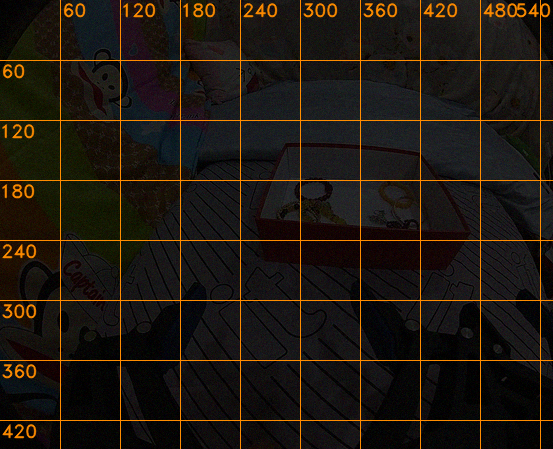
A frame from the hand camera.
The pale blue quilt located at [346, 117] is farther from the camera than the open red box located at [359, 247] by 29.7 cm.
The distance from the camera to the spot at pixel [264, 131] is 44.5 cm.
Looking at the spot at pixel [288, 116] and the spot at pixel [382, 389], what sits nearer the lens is the spot at pixel [382, 389].
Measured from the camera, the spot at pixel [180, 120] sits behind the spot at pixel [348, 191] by 16.2 cm.
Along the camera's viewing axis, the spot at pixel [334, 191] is 32.4 cm out.
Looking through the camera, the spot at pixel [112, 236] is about 24.3 cm away.
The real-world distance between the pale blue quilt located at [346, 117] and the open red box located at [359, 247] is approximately 43.8 cm.
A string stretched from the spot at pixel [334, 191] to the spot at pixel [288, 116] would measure 31.5 cm.
